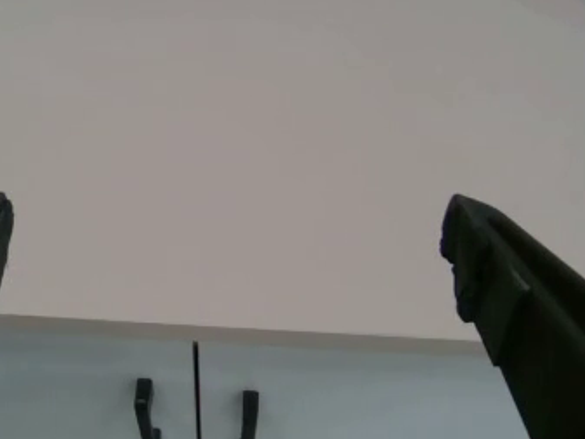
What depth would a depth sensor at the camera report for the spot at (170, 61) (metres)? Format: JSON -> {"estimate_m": 0.552}
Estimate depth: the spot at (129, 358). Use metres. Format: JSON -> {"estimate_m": 0.397}
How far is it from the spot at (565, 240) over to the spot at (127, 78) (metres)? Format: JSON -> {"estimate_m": 0.386}
